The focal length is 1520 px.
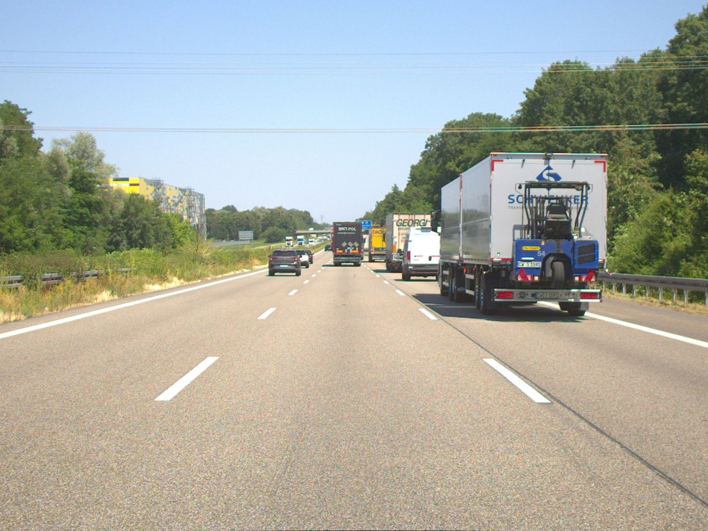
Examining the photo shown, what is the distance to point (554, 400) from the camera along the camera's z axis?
15179 millimetres

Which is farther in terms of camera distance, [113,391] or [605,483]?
[113,391]

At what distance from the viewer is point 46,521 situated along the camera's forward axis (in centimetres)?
840

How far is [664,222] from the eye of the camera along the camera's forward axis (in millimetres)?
62921

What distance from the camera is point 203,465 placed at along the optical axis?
10.5m

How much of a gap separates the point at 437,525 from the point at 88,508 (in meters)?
2.10

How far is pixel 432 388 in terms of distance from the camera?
1637 cm

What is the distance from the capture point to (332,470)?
34.0ft

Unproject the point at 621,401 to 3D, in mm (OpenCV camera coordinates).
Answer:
(2680, 1352, 15209)

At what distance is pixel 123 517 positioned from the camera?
848 cm

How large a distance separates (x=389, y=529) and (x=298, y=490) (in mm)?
1322

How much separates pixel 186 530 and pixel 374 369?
10.9 metres

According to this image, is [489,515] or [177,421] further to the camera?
[177,421]

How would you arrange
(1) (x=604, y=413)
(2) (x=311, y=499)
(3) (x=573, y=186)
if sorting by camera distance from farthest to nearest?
1. (3) (x=573, y=186)
2. (1) (x=604, y=413)
3. (2) (x=311, y=499)

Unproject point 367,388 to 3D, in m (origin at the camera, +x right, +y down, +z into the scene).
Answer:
(0.14, 1.31, 16.29)

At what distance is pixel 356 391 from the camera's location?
15997 mm

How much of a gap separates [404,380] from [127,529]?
30.5ft

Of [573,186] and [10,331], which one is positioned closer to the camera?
[10,331]

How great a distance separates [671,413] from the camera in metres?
14.1

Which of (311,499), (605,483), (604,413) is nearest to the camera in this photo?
(311,499)

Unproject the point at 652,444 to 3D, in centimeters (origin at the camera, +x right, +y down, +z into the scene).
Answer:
(233, 139, 1183)

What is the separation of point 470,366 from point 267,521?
11.1 m

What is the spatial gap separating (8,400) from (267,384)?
312cm
